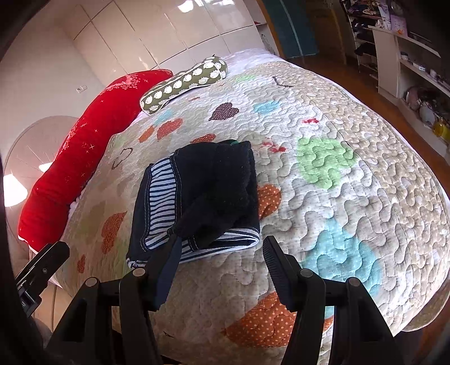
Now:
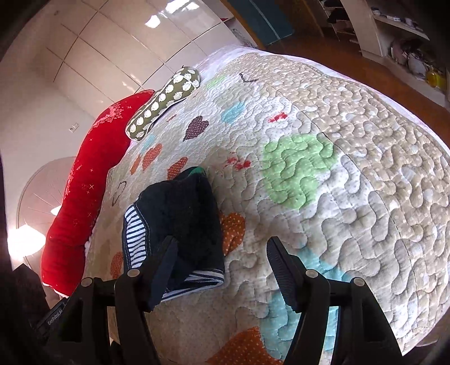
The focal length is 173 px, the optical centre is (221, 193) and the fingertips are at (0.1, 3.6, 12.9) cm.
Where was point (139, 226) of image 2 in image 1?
[169, 180]
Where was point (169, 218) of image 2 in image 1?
[212, 175]
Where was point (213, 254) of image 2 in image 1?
[253, 214]
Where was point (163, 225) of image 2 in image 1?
[201, 182]
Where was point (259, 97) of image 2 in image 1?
[294, 101]
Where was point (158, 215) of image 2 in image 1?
[198, 171]
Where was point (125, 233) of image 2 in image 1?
[147, 186]
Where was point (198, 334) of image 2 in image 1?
[220, 298]
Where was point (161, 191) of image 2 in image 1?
[208, 149]
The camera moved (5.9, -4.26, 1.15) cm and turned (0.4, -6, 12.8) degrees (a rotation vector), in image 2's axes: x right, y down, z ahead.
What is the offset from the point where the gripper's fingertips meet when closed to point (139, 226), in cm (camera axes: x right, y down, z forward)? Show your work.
Match in image 1: (169, 180)
Lens distortion: too large to triangulate
Depth ≈ 19.0 cm
Right of the camera ≈ -10.0 cm
Down from the camera ≈ 4.0 cm
Offset = (right, down, depth) − fingertips = (-10.0, 4.0, 19.0) − (0.1, 3.6, 12.9) = (-10.1, 0.4, 6.1) cm
Between the fingers? no
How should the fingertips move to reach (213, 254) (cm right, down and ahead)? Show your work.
Match in image 1: (253, 214)
Lens distortion: small
Without the rotation = (253, 214) rotated by (-0.4, 6, -12.8) degrees = (276, 206)
Parallax in x = 276 − 213 = 63 px
Pixels from centre = 276 − 221 = 55 px
Depth = (focal length × move right − pixels from centre × move ahead) ÷ parallax = (173 × 5.9 − 55 × 1.15) ÷ 63 = (1020.7 − 63.25) ÷ 63 = 957.45 ÷ 63 = 15.2 cm
Right of the camera ≈ -0.7 cm
Down from the camera ≈ 5.7 cm
Offset = (right, down, depth) − fingertips = (-0.7, 5.7, 15.2) − (0.1, 3.6, 12.9) = (-0.8, 2.1, 2.3) cm
Between the fingers? no
